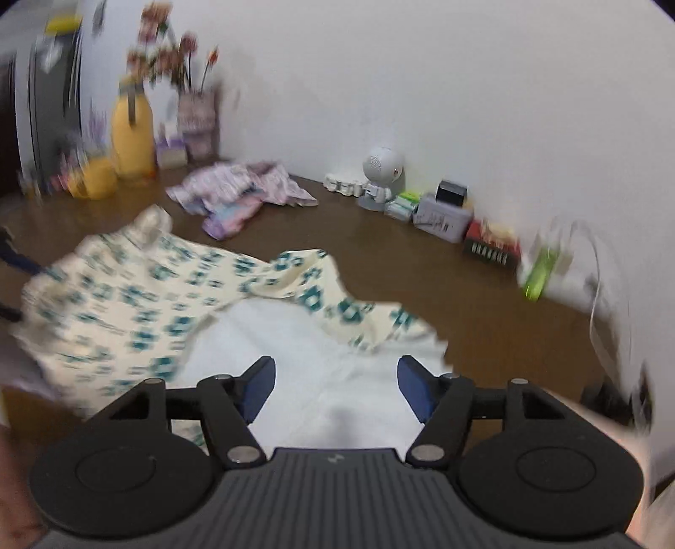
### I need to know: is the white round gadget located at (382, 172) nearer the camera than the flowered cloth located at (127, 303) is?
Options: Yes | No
No

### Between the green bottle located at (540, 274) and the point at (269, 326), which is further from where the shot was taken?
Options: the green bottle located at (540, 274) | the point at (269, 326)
the green bottle located at (540, 274)

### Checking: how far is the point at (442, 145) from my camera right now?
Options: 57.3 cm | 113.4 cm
57.3 cm

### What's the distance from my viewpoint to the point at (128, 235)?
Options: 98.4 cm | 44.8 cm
44.8 cm

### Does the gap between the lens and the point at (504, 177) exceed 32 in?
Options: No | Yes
No

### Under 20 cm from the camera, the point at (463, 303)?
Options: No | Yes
No

